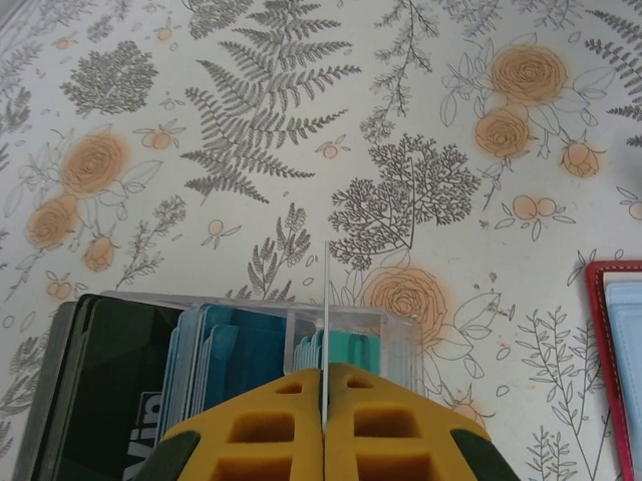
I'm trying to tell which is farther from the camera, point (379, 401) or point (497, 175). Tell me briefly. Point (497, 175) is deeper.
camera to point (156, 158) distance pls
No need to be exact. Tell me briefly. Depth: 23 cm.
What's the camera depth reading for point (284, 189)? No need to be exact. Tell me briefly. About 21 cm.
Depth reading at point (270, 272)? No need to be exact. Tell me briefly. I'd say 20 cm.
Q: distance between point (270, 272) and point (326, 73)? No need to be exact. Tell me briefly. They're about 12 cm apart.
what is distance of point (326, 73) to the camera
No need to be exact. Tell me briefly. I'd say 23 cm.
